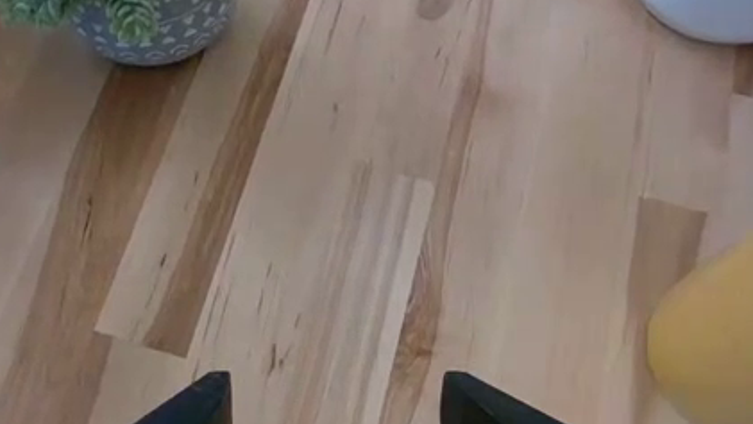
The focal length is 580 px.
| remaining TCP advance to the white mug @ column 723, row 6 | 209mm |
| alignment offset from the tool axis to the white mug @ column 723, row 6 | 195mm right, 93mm up |
